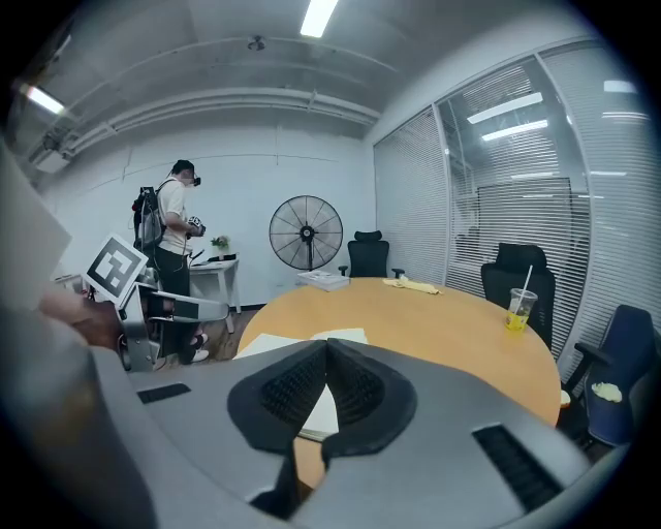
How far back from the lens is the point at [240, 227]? Roughly 179.9 centimeters.
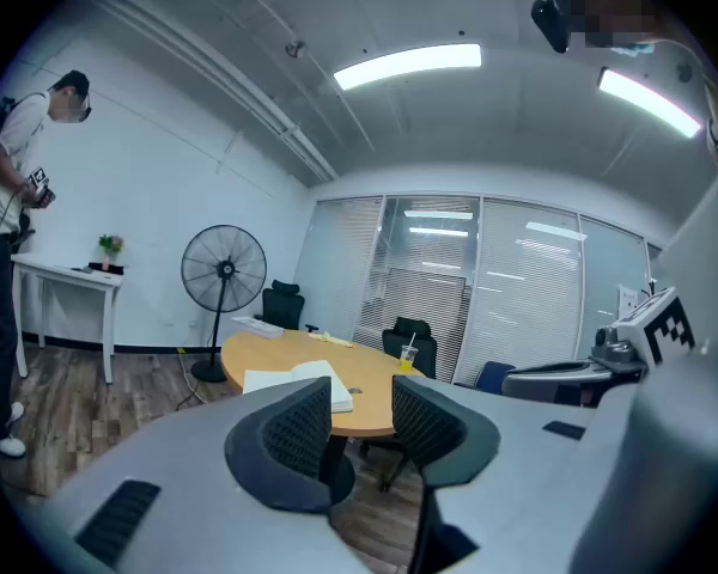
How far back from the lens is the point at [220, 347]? Roughly 177.0 centimeters.
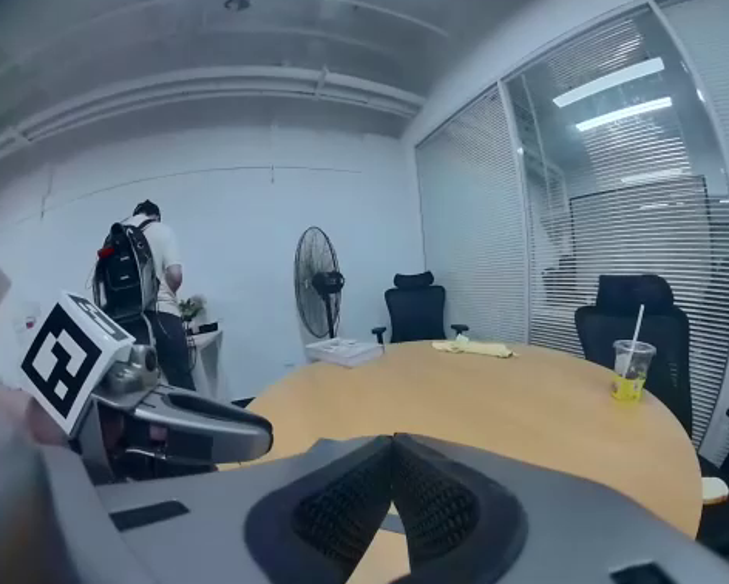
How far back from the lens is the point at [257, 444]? Roughly 14.4 centimeters.
